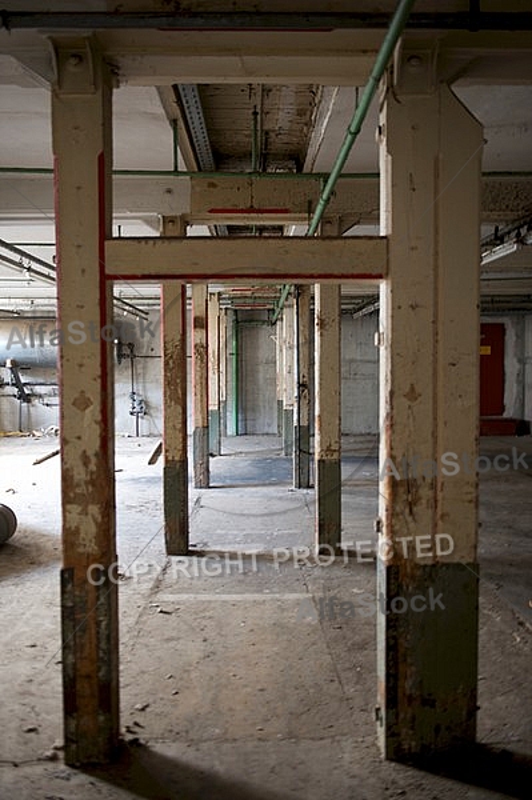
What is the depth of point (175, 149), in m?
3.721
